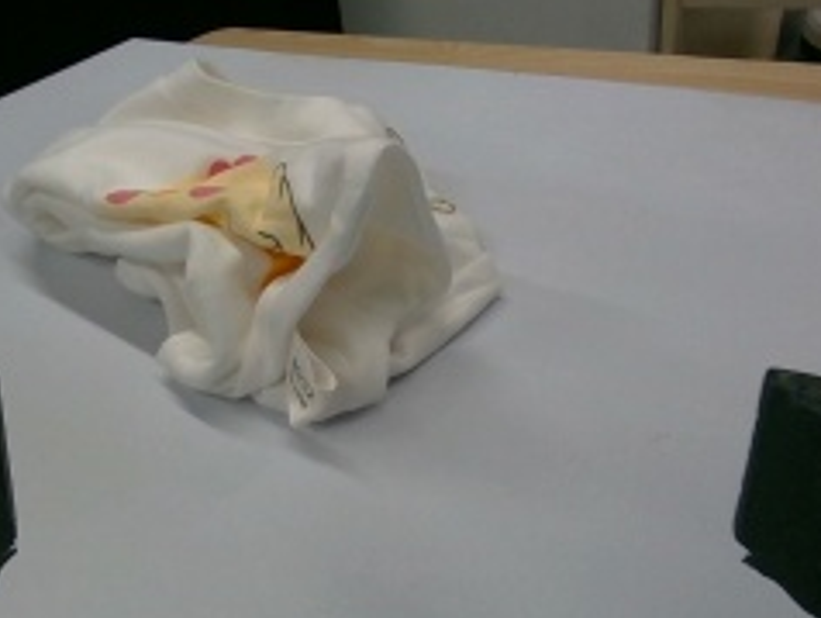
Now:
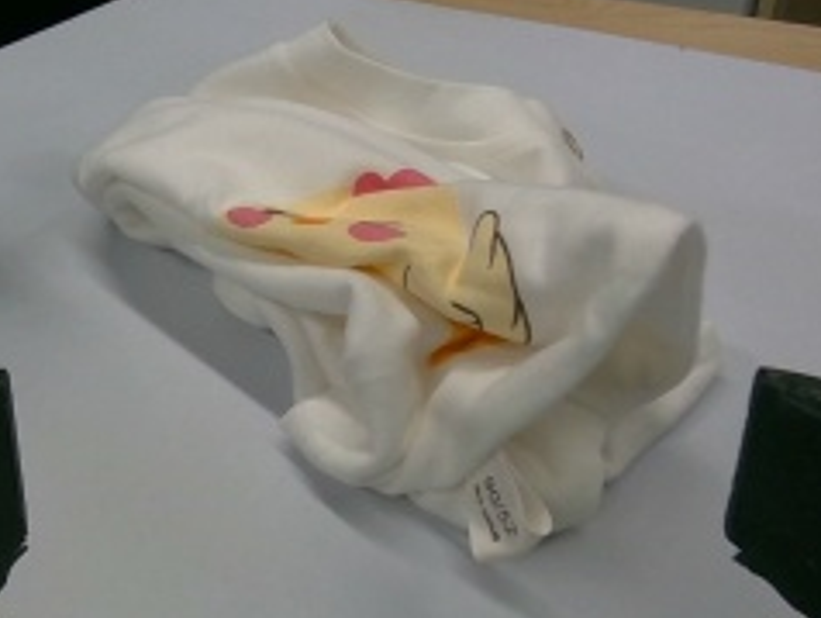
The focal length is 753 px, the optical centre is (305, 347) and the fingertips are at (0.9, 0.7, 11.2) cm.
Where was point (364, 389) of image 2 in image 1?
[200, 306]
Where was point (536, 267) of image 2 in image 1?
[307, 194]
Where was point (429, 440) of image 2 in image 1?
[255, 343]
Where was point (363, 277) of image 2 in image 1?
[199, 225]
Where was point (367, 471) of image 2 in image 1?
[212, 375]
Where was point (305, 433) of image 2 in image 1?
[172, 359]
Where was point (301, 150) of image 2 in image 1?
[170, 149]
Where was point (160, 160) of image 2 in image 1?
[60, 165]
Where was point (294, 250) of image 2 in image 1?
[153, 215]
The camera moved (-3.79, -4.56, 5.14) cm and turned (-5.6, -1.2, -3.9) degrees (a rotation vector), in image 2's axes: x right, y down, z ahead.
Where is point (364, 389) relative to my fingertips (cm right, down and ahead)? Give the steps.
In image 1: (200, 306)
Lens distortion: small
With the camera's turn undone = (200, 306) rotated by (5.6, 1.2, 3.9) degrees = (221, 225)
Shift in y = 225 − 389 = -164 px
Pixels from centre = 225 − 347 = -122 px
Depth = (focal length × move down − pixels from centre × move ahead) / shift = (753 × (-4.56) − (-122) × 5.14) / (-164) = (-3433.68 − (-627.08)) / (-164) = -2806.6 / (-164) = 17.1 cm
Right of the camera = (x − centre x) × depth / focal length = (364 − 305) × 17.1 / 753 = 1.3 cm
Down from the camera = (y − centre y) × depth / focal length = (389 − 347) × 17.1 / 753 = 1.0 cm
From the fingertips = (right, down, depth) − fingertips = (1.3, 1.0, 17.1) − (0.9, 0.7, 11.2) = (0.4, 0.3, 5.9) cm
Between the fingers? no
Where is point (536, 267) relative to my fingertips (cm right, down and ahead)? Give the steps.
In image 1: (307, 194)
Lens distortion: small
With the camera's turn undone = (307, 194) rotated by (5.6, 1.2, 3.9) degrees = (336, 117)
Shift in x = 336 − 536 = -200 px
Pixels from centre = 336 − 305 = 31 px
Depth = (focal length × move right − pixels from centre × move ahead) / shift = (753 × (-3.79) − 31 × 5.14) / (-200) = (-2853.87 − 159.34) / (-200) = -3013.21 / (-200) = 15.1 cm
Right of the camera = (x − centre x) × depth / focal length = (536 − 305) × 15.1 / 753 = 4.6 cm
Down from the camera = (y − centre y) × depth / focal length = (267 − 347) × 15.1 / 753 = -1.6 cm
From the fingertips = (right, down, depth) − fingertips = (4.6, -1.6, 15.1) − (0.9, 0.7, 11.2) = (3.7, -2.3, 3.9) cm
Between the fingers? no
